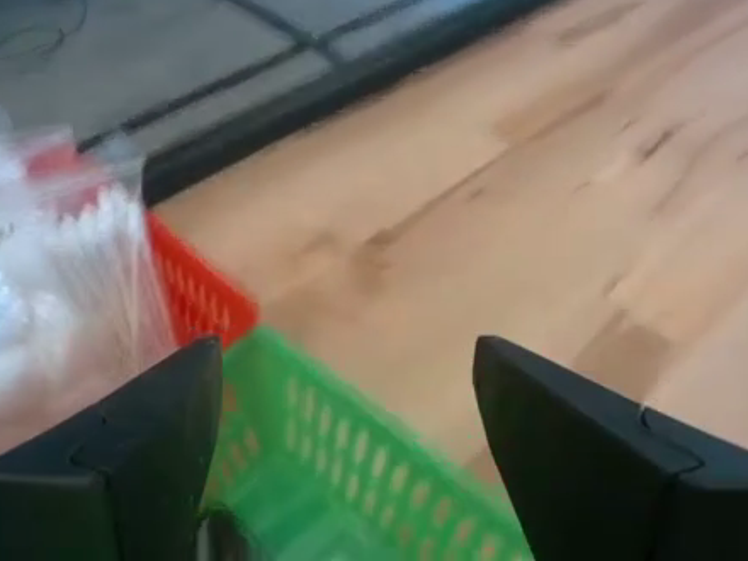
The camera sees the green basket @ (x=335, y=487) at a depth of 18.2cm.
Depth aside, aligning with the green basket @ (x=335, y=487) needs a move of 0.1cm left and 7.7cm down.
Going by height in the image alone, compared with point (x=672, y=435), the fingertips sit higher.
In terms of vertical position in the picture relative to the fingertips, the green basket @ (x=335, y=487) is further down.
